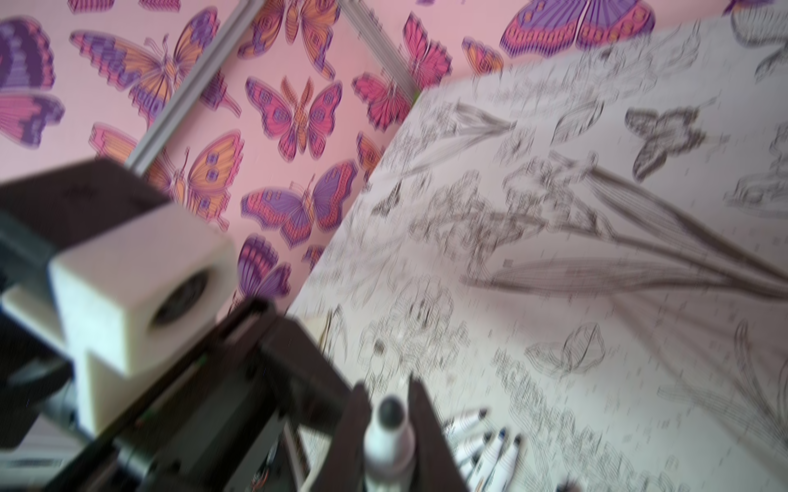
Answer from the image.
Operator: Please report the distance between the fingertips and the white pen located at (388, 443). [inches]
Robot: I'd put it at 1.4 in.
